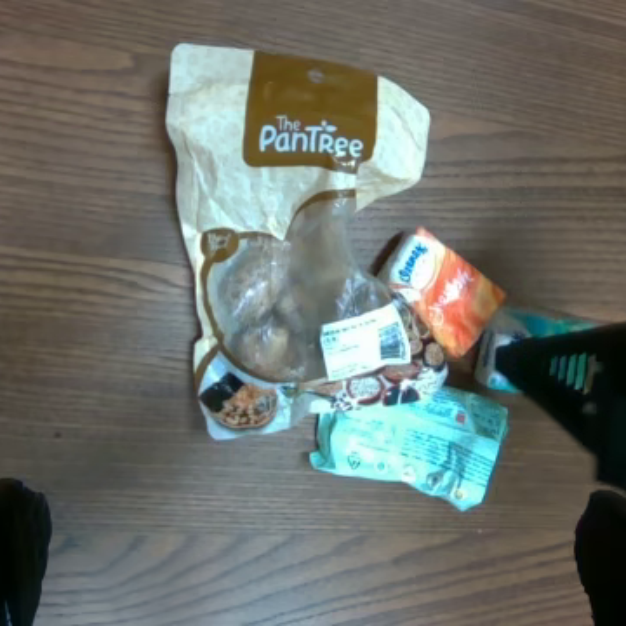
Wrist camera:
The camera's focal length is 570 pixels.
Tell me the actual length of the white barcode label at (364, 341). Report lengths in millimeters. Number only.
47
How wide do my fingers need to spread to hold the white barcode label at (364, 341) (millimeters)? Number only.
31
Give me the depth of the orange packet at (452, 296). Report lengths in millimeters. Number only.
350
